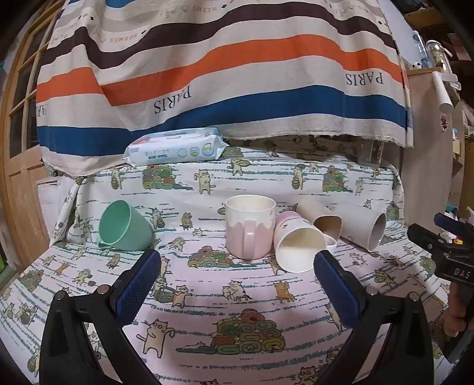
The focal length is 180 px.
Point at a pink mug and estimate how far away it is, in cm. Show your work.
Pixel: (249, 214)
Edge pixels: (226, 227), (274, 227)
Apparent size = 274 - 226 = 48 px
Real size: about 7.6 cm
Distance = focal length * real size / apparent size = 180 * 7.6 / 48 = 28.5 cm
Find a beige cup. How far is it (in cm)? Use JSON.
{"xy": [310, 207], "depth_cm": 35.2}
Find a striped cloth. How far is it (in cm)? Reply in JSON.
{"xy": [127, 70], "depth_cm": 27.8}
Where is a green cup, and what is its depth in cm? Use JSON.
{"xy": [114, 232], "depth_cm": 30.1}
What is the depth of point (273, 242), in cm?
30.4
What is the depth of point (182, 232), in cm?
36.5
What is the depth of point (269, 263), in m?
0.283
